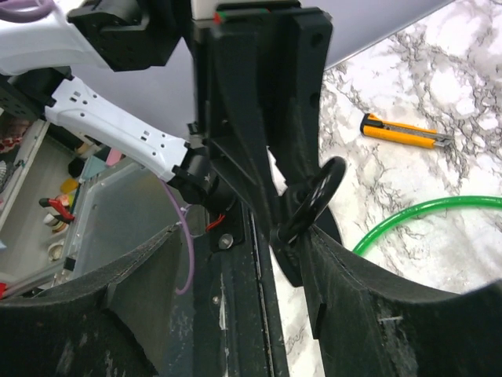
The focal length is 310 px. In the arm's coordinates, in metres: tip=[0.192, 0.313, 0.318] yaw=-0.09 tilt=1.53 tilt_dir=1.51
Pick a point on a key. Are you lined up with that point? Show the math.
Key: at (304, 214)
Going straight down, the gripper lands at: (286, 270)
Error right in the image ≈ 0.027 m
Error up in the image ≈ 0.011 m
Image right, in the arm's axes = (cos(yaw), sin(yaw)) = (cos(-0.09), sin(-0.09)) = (0.996, -0.090)
Image up, in the arm's axes = (-sin(yaw), cos(yaw)) = (0.090, 0.996)
Move = error right * image right + error up * image up = 0.027 * (0.996, -0.090) + 0.011 * (0.090, 0.996) = (0.028, 0.009) m
Target = tip + move = (0.192, 0.313) + (0.028, 0.009) = (0.220, 0.322) m
Length of the move = sqrt(0.028^2 + 0.009^2) = 0.029 m
Lined up (within 0.02 m)? 0.029 >= 0.02, so no
